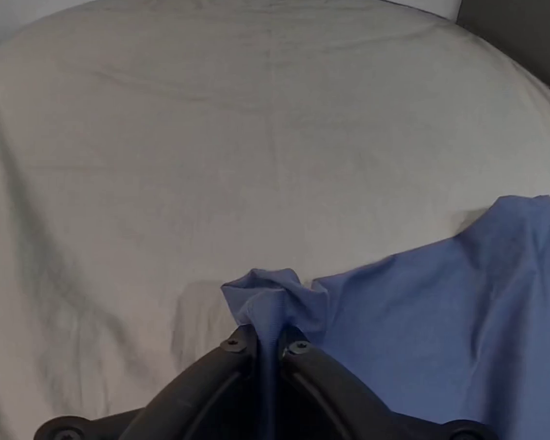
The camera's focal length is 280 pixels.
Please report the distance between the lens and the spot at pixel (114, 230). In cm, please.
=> 16.1 cm.
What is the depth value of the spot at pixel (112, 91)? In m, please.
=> 0.261 m.
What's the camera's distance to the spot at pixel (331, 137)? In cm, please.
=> 23.0 cm.
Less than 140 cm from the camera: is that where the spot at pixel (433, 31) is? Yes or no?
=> Yes.
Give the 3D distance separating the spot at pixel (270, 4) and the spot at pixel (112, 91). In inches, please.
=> 19.4 in.
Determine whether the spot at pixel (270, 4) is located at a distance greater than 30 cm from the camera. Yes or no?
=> Yes.
